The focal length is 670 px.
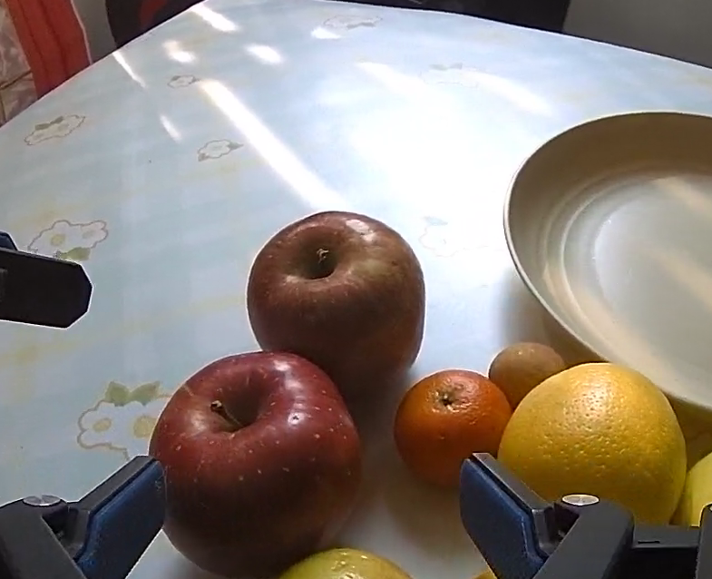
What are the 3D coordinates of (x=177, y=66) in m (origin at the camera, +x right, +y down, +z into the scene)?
(-0.138, -0.176, 0.500)

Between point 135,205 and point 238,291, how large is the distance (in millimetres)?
104

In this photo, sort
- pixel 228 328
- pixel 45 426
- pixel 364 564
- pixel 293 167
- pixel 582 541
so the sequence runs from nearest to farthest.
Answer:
pixel 582 541
pixel 364 564
pixel 45 426
pixel 228 328
pixel 293 167

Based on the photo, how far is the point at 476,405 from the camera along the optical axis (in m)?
0.208

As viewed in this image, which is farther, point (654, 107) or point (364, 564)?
point (654, 107)

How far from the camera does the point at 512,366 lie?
8.96 inches

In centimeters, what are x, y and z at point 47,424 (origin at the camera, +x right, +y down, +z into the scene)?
(-12.7, 5.5, 25.6)

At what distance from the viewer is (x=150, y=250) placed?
1.088ft

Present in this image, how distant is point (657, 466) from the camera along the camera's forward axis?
0.544ft

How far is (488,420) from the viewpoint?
0.675 feet

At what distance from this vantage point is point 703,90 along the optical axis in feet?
1.333

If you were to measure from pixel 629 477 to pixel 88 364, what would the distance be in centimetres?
22.1

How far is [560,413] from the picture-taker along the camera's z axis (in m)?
0.178

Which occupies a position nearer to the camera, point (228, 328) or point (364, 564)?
point (364, 564)

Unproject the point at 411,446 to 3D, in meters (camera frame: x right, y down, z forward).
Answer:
(0.018, 0.049, 0.211)

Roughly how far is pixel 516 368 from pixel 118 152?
0.980ft

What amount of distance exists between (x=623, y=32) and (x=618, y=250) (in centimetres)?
93.2

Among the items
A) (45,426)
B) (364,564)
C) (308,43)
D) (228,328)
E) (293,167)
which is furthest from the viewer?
(308,43)

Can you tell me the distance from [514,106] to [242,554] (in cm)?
32.2

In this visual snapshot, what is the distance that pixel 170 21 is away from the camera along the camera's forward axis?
0.589 meters

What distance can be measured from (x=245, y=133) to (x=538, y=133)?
176 mm

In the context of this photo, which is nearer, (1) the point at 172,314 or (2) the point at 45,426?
(2) the point at 45,426

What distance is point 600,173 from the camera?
0.324 m
